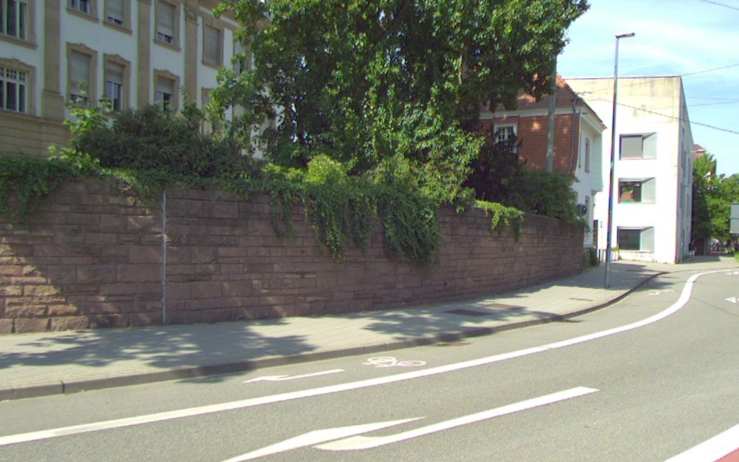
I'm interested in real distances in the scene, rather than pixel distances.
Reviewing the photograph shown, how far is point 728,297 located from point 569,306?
7.17 metres

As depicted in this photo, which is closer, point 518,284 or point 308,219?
point 308,219

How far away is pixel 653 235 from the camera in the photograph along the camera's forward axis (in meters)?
54.7

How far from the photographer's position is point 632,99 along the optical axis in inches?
2174

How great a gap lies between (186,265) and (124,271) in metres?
1.09

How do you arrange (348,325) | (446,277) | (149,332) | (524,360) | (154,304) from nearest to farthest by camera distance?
(524,360) → (149,332) → (154,304) → (348,325) → (446,277)

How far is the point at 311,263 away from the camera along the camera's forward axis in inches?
543

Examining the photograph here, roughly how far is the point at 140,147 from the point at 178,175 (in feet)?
2.93

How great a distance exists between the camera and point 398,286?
15800 mm

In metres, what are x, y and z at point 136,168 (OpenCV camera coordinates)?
(-3.94, -1.02, 11.88)

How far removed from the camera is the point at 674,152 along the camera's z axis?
177ft

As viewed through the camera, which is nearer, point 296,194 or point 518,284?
point 296,194

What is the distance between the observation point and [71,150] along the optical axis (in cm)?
1323

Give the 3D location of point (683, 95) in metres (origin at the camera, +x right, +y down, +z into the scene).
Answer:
(23.38, -9.71, 53.83)

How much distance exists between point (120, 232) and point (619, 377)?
7703 mm

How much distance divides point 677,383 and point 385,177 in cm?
905

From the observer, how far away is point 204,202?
12.2 metres

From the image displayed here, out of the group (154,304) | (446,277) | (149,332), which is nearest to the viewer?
(149,332)

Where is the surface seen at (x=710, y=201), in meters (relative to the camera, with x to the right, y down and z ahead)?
(38.48, -3.17, 81.39)

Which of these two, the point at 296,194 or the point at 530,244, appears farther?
the point at 530,244

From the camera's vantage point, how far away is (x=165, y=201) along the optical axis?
1169 centimetres

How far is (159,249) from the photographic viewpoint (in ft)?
38.2

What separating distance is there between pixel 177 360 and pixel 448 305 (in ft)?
28.4
